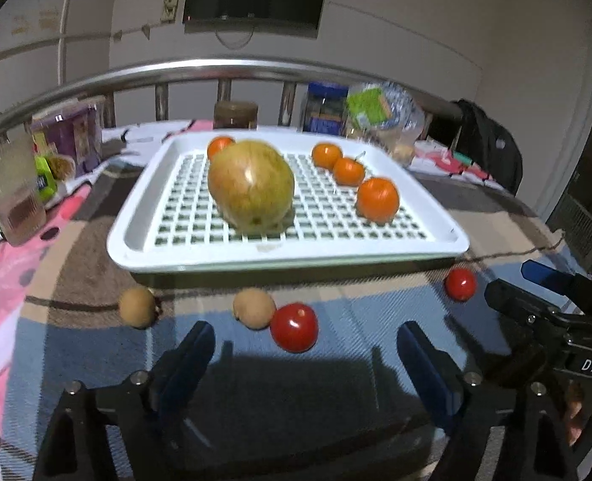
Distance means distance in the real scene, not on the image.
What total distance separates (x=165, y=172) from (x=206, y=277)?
6.11 inches

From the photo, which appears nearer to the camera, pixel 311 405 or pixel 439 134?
pixel 311 405

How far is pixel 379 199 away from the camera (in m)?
0.234

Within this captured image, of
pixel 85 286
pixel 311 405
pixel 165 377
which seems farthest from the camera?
pixel 85 286

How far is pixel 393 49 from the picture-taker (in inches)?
50.60

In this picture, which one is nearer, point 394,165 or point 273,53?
point 394,165

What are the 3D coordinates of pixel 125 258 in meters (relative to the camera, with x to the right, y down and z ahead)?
(-0.111, 0.010, 0.142)

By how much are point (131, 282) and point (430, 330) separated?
0.235 m

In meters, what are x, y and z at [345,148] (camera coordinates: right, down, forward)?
(0.075, -0.143, 0.379)

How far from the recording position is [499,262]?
0.258m

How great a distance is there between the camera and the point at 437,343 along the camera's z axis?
16.5 centimetres

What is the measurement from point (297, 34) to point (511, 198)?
1416mm

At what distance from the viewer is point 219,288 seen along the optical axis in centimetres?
18.0

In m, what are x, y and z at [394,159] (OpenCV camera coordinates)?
(0.177, -0.149, 0.432)

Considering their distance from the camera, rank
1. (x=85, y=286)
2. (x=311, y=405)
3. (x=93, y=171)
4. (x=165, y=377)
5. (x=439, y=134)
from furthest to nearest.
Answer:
(x=439, y=134), (x=93, y=171), (x=85, y=286), (x=311, y=405), (x=165, y=377)

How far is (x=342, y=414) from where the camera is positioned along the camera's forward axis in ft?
0.403

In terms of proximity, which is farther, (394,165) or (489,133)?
(489,133)

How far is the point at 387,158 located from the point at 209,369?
347mm

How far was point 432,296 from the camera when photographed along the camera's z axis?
0.665ft

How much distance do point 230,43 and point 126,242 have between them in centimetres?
153.7

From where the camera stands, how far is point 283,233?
220 millimetres

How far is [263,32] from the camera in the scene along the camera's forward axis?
1140 millimetres

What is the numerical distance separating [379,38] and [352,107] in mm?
1433
